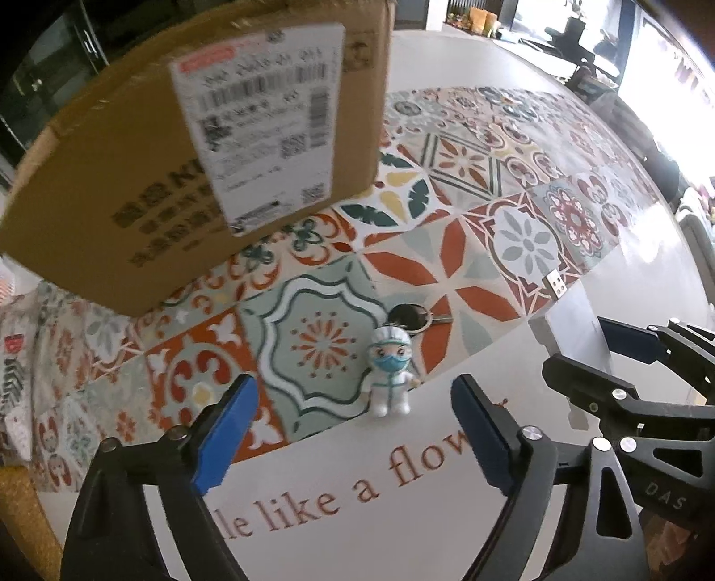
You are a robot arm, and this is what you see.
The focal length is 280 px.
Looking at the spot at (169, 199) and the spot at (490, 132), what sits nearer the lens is the spot at (169, 199).
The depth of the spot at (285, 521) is 13 cm.
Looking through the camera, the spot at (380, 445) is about 15 cm away.
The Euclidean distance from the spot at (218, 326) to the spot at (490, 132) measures 34 cm.
